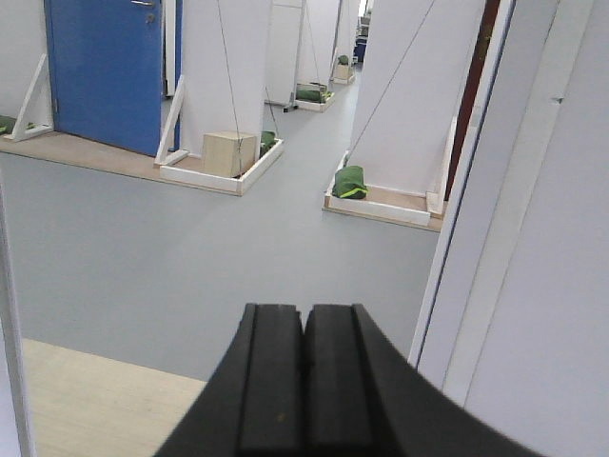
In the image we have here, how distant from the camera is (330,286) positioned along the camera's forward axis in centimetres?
192.3

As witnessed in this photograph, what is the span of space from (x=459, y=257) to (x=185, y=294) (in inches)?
56.83

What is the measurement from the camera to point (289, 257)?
6.845 ft

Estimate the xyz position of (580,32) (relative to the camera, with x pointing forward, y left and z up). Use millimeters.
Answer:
(390, -231, 150)

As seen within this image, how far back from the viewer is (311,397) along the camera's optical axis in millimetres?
81

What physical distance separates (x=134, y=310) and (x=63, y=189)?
1.183 metres

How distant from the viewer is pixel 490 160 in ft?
1.407

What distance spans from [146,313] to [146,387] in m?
0.361

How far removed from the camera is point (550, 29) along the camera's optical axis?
393 millimetres

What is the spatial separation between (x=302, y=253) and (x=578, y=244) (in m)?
1.713

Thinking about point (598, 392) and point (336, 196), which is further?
point (336, 196)

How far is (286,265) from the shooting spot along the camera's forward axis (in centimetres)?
202.5

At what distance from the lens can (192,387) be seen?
1356 mm

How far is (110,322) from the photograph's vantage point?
5.175 ft

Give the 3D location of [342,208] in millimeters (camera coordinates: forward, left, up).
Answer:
(2606, -226, 26)

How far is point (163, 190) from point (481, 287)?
92.58 inches

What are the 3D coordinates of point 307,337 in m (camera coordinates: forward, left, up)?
(0.098, -0.001, -0.026)

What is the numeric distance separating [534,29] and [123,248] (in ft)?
6.239

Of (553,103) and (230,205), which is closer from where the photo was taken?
(553,103)

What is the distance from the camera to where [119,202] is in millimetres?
2425

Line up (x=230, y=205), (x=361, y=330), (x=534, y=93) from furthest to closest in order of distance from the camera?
(x=230, y=205) > (x=534, y=93) > (x=361, y=330)

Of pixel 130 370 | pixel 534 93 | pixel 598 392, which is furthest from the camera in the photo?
pixel 130 370

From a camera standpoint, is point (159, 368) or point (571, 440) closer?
point (571, 440)
